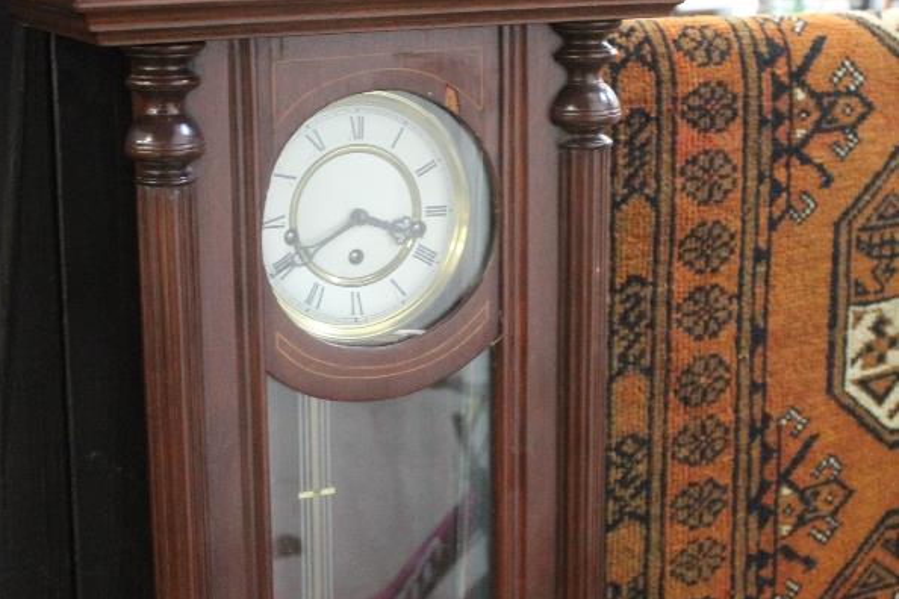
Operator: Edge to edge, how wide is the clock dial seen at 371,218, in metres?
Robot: Around 0.175 m across.
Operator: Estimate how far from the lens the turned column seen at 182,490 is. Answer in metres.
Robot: Estimated at 1.734 m.
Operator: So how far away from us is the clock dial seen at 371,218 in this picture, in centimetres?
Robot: It's about 177.7 cm away.
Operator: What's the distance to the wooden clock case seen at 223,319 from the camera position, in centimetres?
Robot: Estimated at 173.1 cm.
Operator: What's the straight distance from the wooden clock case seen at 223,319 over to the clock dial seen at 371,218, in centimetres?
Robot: Just about 12.9 cm.
